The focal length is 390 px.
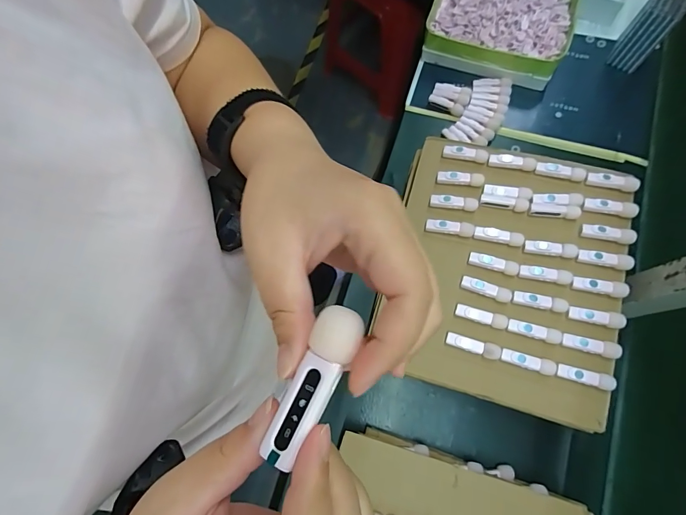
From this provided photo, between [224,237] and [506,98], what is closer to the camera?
[224,237]

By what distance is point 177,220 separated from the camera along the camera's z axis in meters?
0.21

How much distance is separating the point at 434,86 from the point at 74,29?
629 mm

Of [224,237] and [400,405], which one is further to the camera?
[400,405]

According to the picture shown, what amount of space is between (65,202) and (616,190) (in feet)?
1.99

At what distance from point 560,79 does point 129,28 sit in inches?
27.72

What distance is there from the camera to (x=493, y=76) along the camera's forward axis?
0.68 metres

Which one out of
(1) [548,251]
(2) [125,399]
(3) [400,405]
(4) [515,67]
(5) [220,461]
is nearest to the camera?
(5) [220,461]

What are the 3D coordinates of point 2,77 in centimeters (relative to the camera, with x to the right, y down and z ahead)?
(-13.2, -7.0, 15.1)

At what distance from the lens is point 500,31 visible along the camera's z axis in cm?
65.2

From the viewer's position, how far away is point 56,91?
0.17m

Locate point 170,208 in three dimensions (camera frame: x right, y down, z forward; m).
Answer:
(-0.094, -0.027, 0.211)

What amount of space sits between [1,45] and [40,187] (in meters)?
0.05

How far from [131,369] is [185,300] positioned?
1.78 inches

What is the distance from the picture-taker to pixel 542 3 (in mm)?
655

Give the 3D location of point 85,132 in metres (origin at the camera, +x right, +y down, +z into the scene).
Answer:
(-0.115, -0.056, 0.174)

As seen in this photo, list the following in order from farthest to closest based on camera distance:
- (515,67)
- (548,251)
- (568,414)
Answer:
(515,67), (548,251), (568,414)

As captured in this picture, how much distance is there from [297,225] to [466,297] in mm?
401

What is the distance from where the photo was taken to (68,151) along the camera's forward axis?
0.17 meters

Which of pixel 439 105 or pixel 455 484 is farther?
pixel 439 105

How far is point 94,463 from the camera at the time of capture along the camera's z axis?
0.19 meters

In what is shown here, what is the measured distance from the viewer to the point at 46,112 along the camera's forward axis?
16.3cm

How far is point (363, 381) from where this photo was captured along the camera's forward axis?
14.4 centimetres
